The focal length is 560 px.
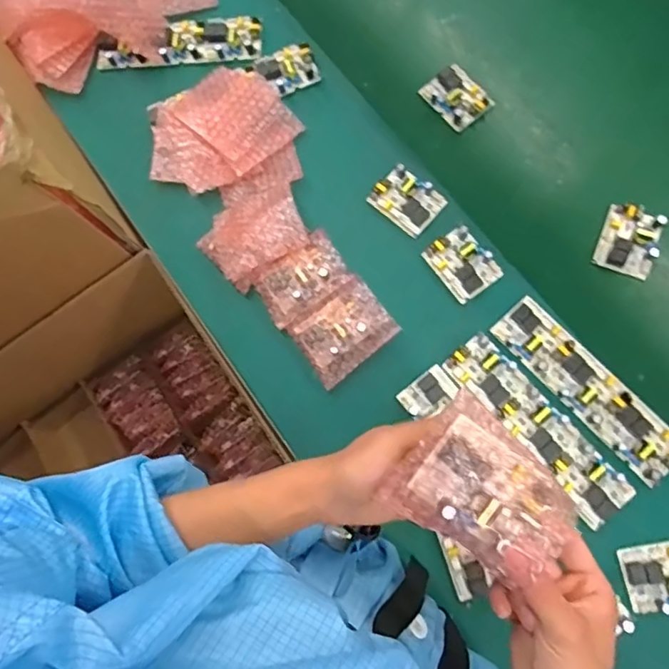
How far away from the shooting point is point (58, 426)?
39.08 inches

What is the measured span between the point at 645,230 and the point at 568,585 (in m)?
0.480

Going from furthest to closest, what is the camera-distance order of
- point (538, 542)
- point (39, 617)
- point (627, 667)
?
point (627, 667), point (538, 542), point (39, 617)

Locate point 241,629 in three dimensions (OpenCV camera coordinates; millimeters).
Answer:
(-52, 164, 315)

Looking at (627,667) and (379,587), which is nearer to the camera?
(379,587)

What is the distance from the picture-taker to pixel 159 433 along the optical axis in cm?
93.0

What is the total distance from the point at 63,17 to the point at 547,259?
742 mm

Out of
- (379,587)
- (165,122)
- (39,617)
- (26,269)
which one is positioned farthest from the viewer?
(165,122)

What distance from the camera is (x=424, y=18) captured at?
2.643ft

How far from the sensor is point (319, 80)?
77.6cm

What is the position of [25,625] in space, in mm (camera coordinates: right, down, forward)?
(-125, 117, 228)

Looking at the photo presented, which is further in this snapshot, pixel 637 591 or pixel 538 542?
pixel 637 591

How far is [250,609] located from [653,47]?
86.3cm

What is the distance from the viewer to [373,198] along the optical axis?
725 mm

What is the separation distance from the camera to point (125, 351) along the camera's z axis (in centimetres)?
94.7

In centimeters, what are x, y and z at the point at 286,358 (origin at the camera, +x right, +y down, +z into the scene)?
(-6.7, 3.3, 78.7)

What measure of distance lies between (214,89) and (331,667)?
0.701m

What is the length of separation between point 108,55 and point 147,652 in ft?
2.682

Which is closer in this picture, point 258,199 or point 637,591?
point 637,591

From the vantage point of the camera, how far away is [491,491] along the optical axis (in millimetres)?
368

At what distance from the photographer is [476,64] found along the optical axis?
779mm

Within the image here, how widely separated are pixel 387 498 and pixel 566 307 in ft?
1.379

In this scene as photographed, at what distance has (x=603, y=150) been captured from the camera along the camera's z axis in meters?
0.729
